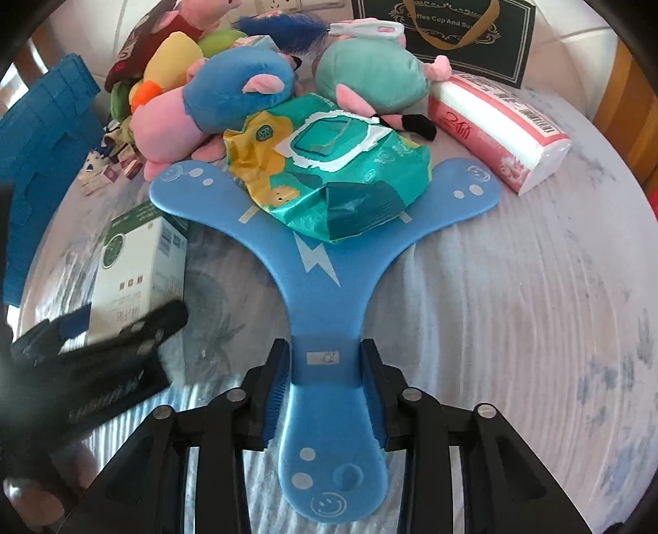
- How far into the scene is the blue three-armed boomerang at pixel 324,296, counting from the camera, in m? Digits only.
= 0.132
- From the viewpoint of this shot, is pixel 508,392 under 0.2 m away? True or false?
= True.
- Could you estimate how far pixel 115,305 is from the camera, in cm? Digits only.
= 12.7
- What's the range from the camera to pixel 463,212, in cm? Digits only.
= 15.1
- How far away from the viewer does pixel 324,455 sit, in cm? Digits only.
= 9.7
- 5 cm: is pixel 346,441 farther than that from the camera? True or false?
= True.
